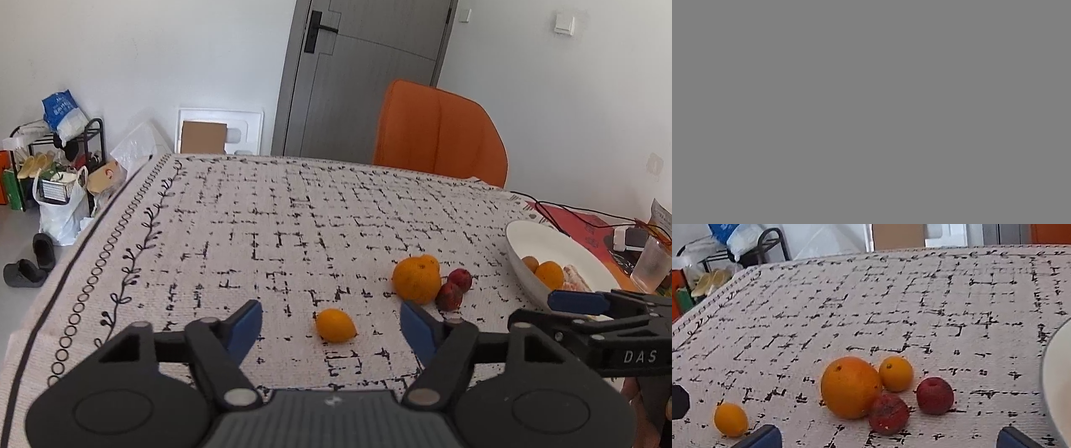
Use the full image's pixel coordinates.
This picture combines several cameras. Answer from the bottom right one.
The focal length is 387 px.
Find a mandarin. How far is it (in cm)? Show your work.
Location: (895, 374)
Edges: (892, 356), (901, 391)
Size in the image = √((901 − 892)² + (391 − 356)²) = 36 px
Real size ≈ 2.5 cm
Depth = focal length × real size / size in the image = 387 × 2.5 / 36 = 26.9 cm
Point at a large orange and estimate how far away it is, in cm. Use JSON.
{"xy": [850, 388], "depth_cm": 24.3}
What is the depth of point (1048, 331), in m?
0.299
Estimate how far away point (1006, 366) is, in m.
0.271
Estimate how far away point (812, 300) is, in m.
0.430
